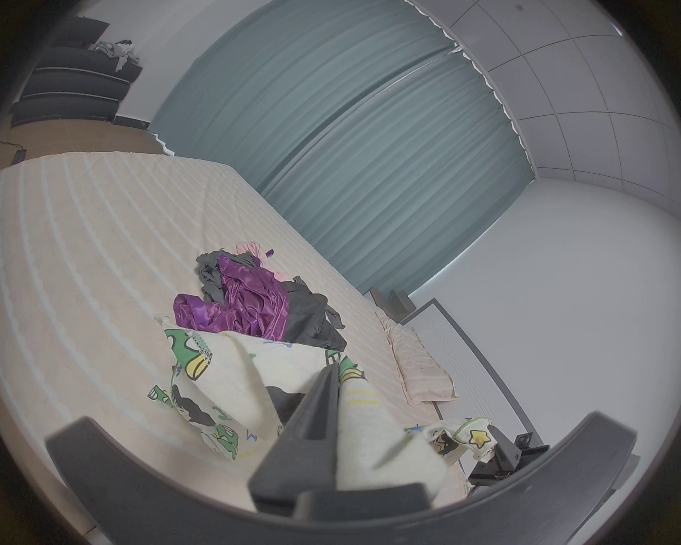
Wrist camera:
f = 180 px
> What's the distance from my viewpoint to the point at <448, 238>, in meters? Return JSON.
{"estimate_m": 1.684}
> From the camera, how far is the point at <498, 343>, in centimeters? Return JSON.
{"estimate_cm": 91.6}
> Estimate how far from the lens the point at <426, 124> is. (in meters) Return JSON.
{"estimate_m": 1.227}
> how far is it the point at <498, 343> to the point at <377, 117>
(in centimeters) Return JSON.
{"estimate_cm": 190.4}
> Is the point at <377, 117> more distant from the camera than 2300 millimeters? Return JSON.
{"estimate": false}
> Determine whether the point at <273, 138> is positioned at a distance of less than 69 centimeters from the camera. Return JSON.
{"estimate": false}
